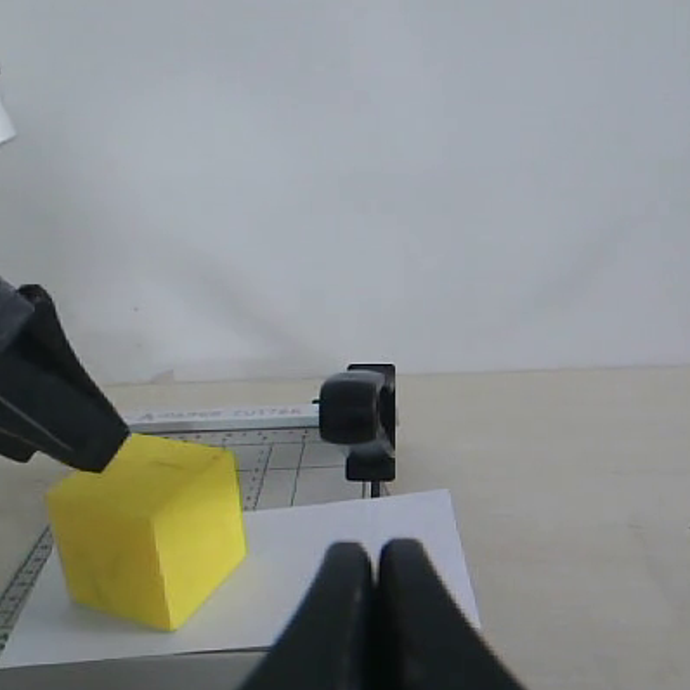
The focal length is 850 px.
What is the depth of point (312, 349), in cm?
69.6
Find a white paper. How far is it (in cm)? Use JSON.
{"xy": [295, 566], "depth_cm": 42.0}
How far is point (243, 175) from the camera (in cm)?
63.5
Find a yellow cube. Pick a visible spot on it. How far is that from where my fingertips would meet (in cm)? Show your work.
Where the fingertips would meet: pixel (375, 600), depth ≈ 12.0 cm
Yellow cube: pixel (151, 527), depth ≈ 36.1 cm
Forward = object depth − fingertip depth = 36.1 − 12.0 = 24.1 cm
Right of the fingertips ≈ -9.5 cm
Down from the fingertips ≈ 3.3 cm
Total distance = √(forward² + right² + down²) = √(24.1² + (-9.5)² + 3.3²) = 26.1 cm
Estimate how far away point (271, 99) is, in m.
0.610
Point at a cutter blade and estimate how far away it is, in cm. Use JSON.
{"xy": [358, 422], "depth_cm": 25.4}
